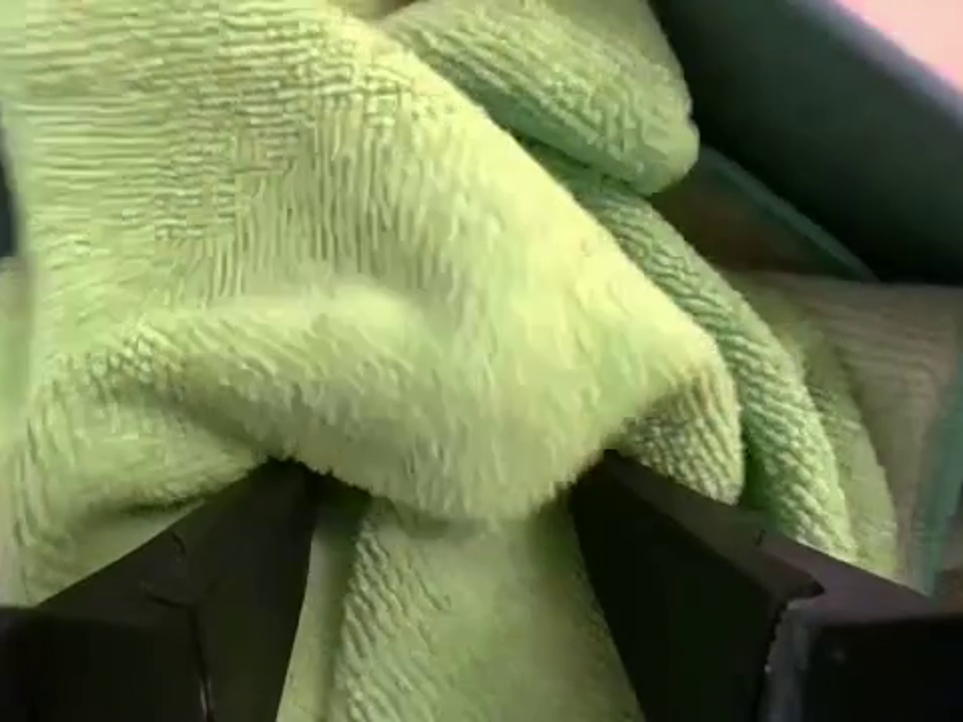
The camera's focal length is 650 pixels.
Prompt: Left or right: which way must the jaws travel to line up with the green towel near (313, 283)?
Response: Left

